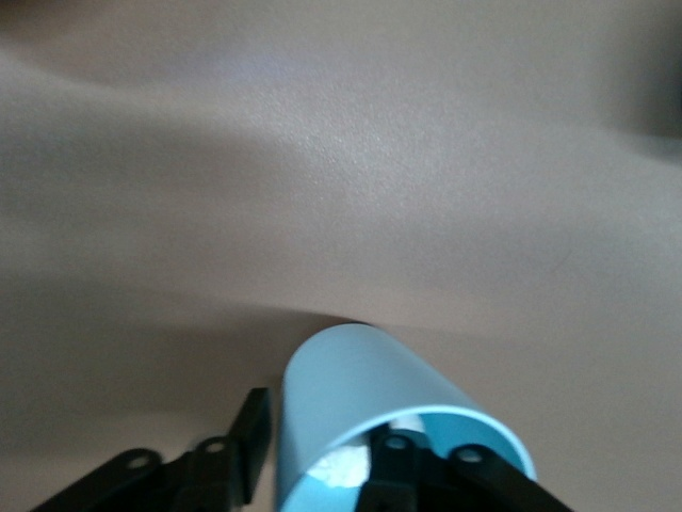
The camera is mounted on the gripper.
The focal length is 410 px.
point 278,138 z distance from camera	0.155 metres
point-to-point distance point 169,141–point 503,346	0.170 metres
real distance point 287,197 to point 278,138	0.022 metres
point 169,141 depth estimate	0.147 metres
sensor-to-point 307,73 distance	0.151 metres
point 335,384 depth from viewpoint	0.127 metres
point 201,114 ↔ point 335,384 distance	0.104 metres
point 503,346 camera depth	0.197 metres
